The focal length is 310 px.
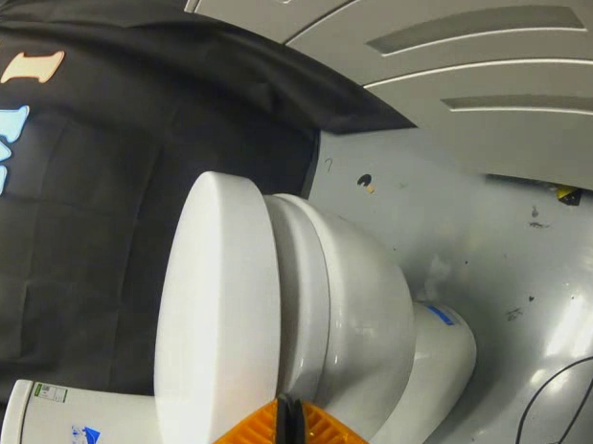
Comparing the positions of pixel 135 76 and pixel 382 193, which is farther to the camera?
pixel 135 76

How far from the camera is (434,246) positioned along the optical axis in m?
0.611

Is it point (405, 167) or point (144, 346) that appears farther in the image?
point (144, 346)

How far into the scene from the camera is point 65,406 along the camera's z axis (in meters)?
0.330

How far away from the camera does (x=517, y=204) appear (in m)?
0.498

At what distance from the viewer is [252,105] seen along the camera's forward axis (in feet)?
3.775

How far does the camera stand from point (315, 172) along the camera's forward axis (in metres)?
1.077

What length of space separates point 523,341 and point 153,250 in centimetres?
109.7

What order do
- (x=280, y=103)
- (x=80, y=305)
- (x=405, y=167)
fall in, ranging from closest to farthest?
(x=405, y=167) < (x=80, y=305) < (x=280, y=103)

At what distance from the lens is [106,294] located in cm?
94.5

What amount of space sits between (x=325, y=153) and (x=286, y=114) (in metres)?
0.287

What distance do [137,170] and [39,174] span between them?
38.2 centimetres

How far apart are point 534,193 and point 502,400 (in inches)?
17.15

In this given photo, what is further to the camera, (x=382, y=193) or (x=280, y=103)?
(x=280, y=103)

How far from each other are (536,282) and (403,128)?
0.591 meters

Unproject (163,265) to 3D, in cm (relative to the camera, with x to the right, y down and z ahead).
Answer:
(-47.6, 16.4, 103.9)

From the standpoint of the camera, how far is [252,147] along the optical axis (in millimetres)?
1163

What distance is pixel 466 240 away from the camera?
0.560 m

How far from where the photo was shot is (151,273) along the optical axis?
102.2 centimetres

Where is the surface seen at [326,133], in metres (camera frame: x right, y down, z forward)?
(0.107, -0.378, 1.115)

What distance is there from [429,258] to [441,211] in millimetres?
122

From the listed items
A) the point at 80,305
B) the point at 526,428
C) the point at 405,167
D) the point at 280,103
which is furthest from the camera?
the point at 280,103

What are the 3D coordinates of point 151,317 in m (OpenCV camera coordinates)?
(-0.538, 0.384, 1.018)
